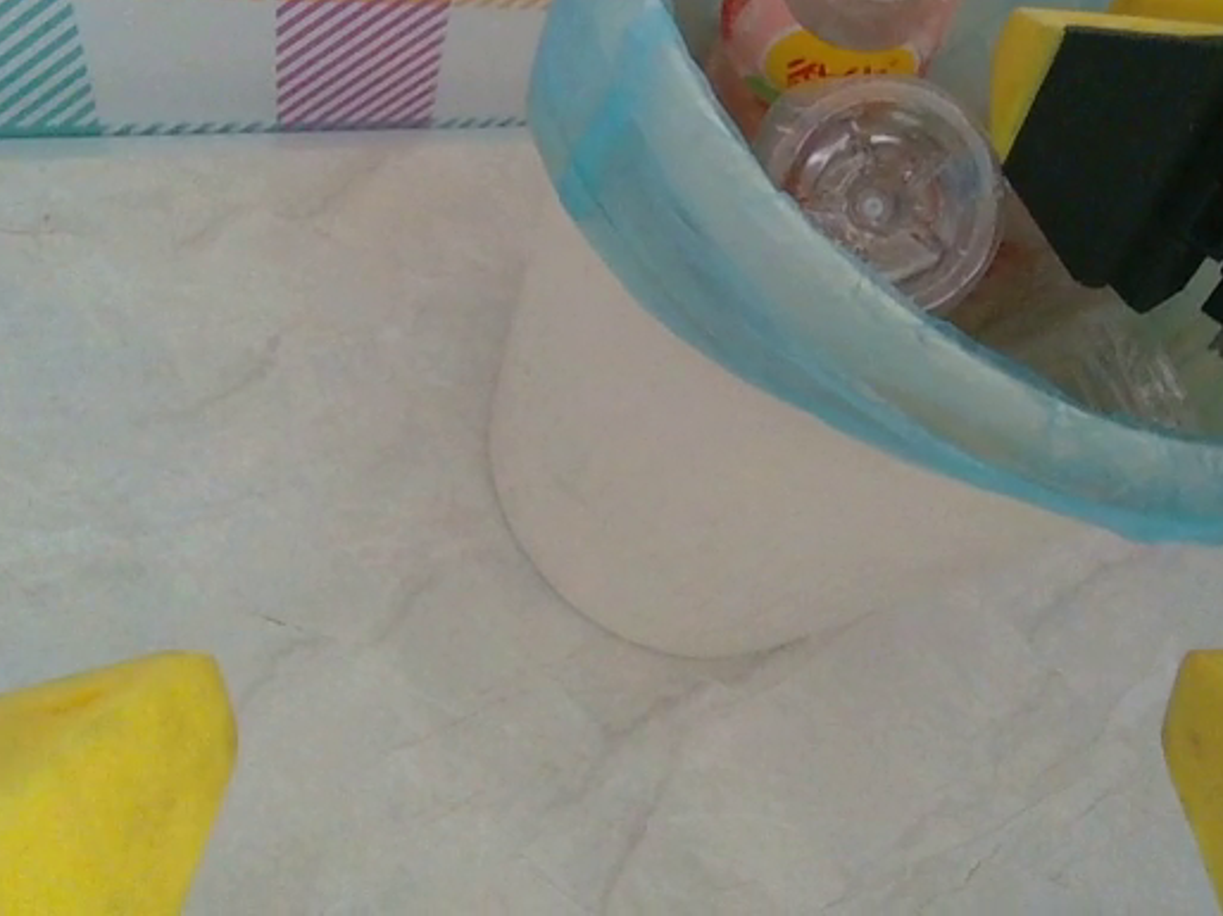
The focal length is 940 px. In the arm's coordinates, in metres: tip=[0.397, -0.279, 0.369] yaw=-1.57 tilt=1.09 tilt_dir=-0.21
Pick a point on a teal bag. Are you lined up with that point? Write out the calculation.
Teal bag: at (660, 229)
Spot straight below the gripper: (364, 908)
Error right in the picture ≈ 0.018 m
Error up in the picture ≈ 0.121 m
Picture right, in the arm's axes = (cos(yaw), sin(yaw)) = (cos(-1.57), sin(-1.57)) = (0.001, -1.000)
Picture up, in the arm's axes = (-sin(yaw), cos(yaw)) = (1.000, 0.001)
Move = error right · picture right + error up · picture up = 0.018 · (0.001, -1.000) + 0.121 · (1.000, 0.001) = (0.121, -0.018) m
Goal = tip + move = (0.397, -0.279) + (0.121, -0.018) = (0.518, -0.297) m
Distance to move = √(0.121² + (-0.018)²) = 0.122 m
Lined up (within 0.02 m)? 0.122 ≥ 0.02, so no
